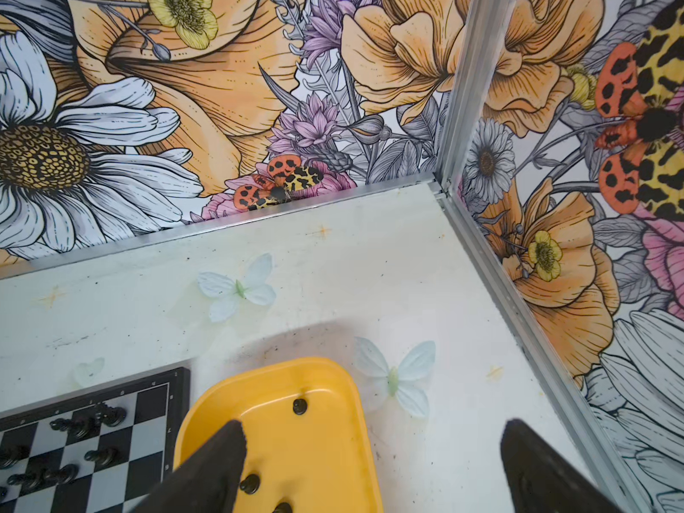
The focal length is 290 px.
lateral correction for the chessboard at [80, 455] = left
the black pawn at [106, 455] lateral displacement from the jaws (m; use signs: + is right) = -0.263
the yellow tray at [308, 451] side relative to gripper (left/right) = left
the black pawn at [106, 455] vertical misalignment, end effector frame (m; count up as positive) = -0.192
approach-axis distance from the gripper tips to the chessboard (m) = 0.122
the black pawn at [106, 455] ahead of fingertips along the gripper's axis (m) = 0.119
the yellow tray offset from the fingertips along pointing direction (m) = 0.130
